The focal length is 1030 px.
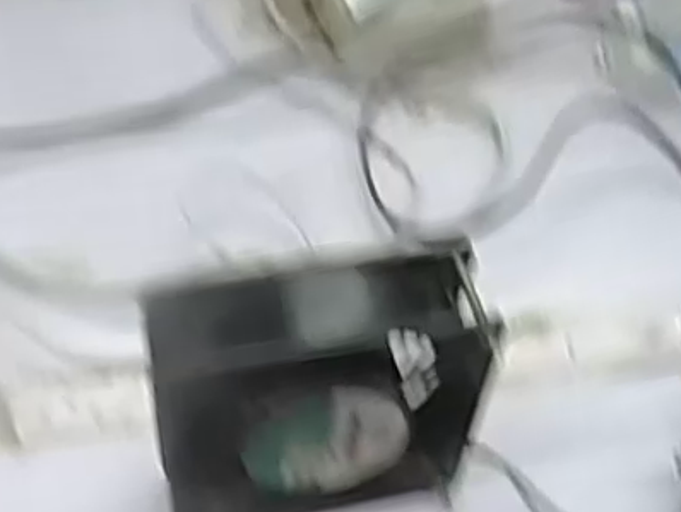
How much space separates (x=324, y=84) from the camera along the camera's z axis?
58.5 centimetres

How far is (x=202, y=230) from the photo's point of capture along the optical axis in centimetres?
50.5

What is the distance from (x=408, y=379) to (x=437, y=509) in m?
0.078

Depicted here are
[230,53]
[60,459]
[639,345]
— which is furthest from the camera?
[230,53]

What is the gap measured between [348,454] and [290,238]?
0.148m

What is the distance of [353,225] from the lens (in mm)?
513

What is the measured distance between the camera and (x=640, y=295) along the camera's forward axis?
20.17 inches

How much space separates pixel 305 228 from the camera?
19.96 inches

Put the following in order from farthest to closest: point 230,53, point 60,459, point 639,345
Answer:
1. point 230,53
2. point 639,345
3. point 60,459

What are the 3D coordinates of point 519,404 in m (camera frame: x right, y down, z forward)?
(0.080, 0.067, 0.459)

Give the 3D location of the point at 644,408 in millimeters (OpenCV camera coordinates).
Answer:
(137, 69, 461)

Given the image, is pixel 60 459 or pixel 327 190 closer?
pixel 60 459

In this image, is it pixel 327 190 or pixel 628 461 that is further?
pixel 327 190

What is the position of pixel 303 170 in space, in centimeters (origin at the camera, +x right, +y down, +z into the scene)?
(-1.9, -4.2, 53.3)

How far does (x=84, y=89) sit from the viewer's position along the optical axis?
1.979 ft

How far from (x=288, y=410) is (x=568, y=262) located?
8.41 inches

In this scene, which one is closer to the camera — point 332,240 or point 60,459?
point 60,459

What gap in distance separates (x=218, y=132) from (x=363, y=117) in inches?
3.24

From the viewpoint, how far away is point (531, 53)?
635mm

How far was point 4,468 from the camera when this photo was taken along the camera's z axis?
0.426 meters

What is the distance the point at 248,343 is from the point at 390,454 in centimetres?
8.1

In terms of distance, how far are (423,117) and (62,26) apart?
0.224 metres

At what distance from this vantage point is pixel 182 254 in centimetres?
49.7
